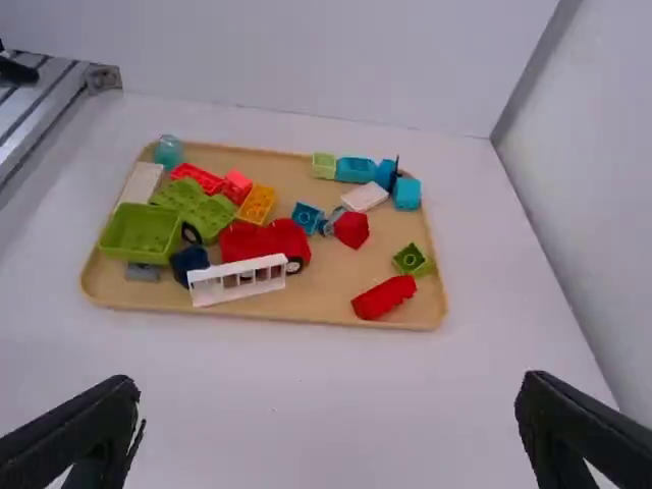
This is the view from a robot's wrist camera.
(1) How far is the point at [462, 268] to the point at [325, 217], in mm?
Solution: 182 mm
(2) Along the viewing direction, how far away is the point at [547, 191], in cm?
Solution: 58.5 cm
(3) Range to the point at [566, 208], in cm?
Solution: 54.3 cm
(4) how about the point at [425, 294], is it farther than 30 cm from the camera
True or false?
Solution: True
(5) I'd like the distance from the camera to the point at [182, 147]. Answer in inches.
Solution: 21.5 in
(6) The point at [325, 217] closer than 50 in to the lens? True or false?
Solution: True
